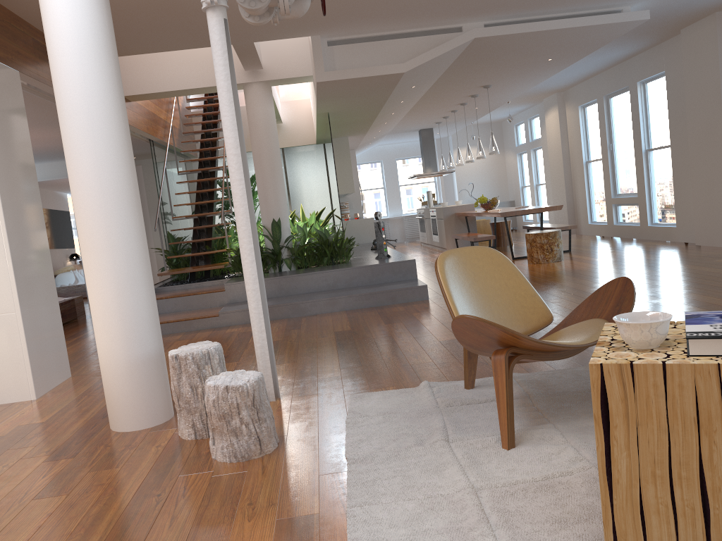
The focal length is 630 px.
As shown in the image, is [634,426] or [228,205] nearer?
[634,426]

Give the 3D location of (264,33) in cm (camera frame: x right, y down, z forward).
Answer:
(-89, -220, 580)

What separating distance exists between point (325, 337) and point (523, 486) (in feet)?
10.1

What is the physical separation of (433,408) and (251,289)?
1162mm

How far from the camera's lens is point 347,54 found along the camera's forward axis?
625 centimetres

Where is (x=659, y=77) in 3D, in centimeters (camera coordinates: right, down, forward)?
(419, -271, 877)

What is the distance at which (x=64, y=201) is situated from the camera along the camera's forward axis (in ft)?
33.3

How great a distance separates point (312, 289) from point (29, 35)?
349 cm

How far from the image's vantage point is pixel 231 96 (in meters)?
3.27

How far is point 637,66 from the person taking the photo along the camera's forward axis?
29.9ft

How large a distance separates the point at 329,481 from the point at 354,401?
0.92 meters

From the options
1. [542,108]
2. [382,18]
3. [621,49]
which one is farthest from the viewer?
[542,108]

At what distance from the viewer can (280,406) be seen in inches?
131

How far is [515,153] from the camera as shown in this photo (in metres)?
14.9

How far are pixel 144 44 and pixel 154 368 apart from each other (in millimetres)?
3649

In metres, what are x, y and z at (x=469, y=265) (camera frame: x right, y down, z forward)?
(0.53, -0.03, 3.06)

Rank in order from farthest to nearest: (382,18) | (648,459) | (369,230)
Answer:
(369,230), (382,18), (648,459)

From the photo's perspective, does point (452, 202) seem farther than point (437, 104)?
Yes

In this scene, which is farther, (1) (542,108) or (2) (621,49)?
(1) (542,108)

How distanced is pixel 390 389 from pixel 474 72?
5704 millimetres

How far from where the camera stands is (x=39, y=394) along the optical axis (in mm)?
4202

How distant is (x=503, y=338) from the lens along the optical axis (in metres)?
2.43

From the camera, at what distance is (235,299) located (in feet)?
22.2
